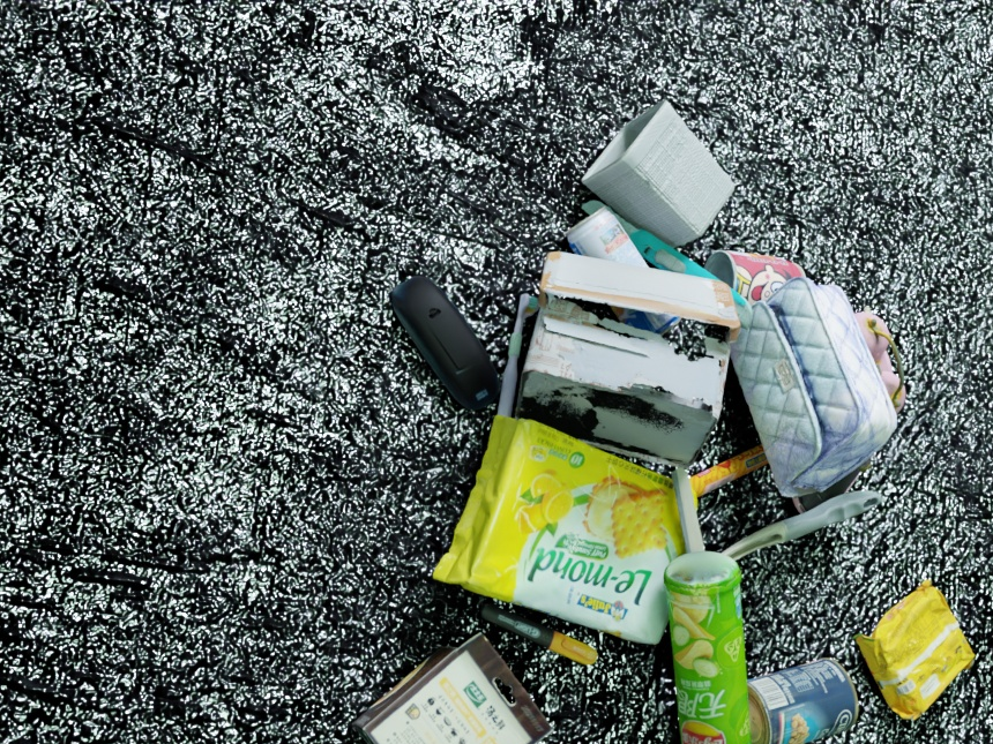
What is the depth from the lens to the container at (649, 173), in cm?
105.8
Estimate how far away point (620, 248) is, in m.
1.016
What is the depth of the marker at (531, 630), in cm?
97.9
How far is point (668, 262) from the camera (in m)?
1.048
